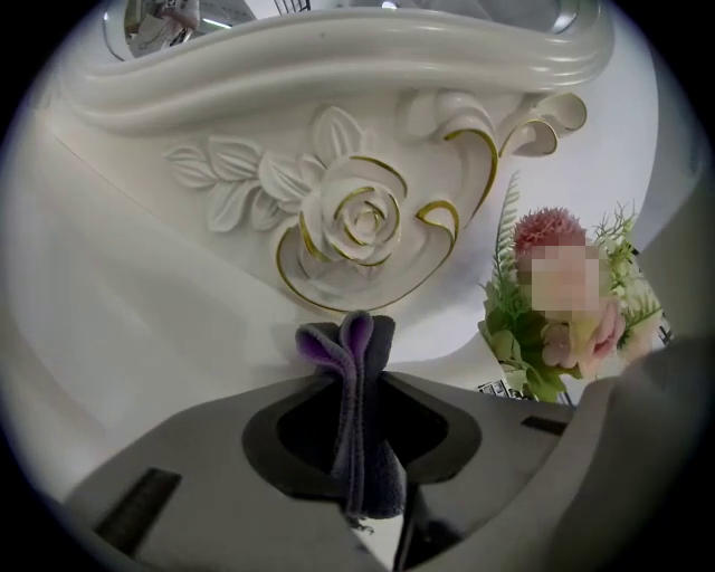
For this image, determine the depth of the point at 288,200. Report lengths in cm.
9.0 cm
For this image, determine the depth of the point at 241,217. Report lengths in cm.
9.4 cm
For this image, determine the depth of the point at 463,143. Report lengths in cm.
7.3 cm
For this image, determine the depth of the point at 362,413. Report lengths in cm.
8.4 cm
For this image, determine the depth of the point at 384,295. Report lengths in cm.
15.2 cm
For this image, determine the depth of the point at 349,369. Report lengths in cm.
9.3 cm
